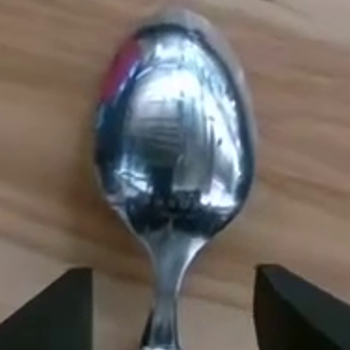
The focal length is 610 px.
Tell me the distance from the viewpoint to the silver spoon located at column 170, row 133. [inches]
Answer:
I'd estimate 4.9 in.
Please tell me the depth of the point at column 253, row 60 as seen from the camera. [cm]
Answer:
14.1 cm from the camera.
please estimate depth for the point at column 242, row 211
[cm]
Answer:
It's 14.1 cm away.
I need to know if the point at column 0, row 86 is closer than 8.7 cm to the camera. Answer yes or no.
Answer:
no
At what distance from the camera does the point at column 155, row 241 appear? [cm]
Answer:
The point at column 155, row 241 sits about 12.6 cm away.
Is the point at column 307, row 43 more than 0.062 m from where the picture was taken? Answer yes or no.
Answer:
yes
